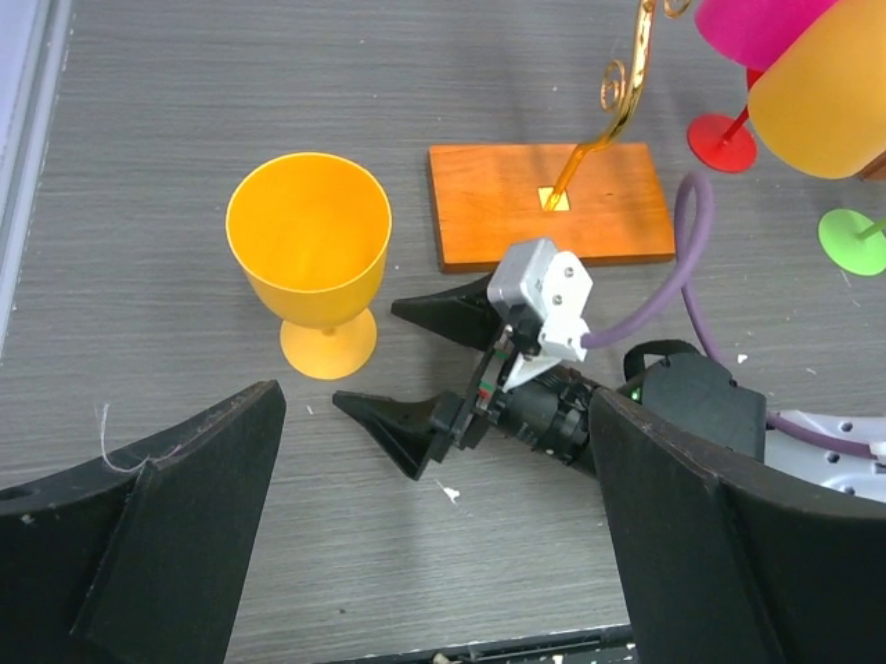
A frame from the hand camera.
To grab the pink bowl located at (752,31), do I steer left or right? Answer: Pretty sure it's right.
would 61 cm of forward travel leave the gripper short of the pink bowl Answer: no
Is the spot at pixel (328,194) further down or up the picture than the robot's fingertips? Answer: The spot at pixel (328,194) is further up in the picture.
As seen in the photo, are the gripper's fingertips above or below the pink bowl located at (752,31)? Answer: In the photo, the gripper's fingertips are below the pink bowl located at (752,31).
